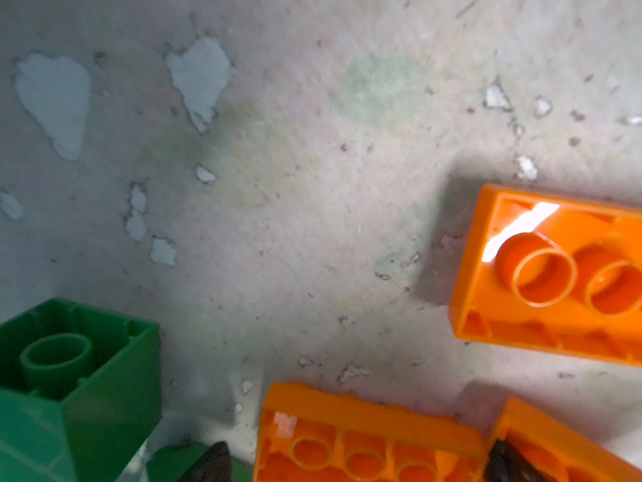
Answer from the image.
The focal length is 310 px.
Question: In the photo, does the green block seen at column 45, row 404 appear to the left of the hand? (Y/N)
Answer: Y

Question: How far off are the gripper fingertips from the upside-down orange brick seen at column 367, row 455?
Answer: 0.4cm

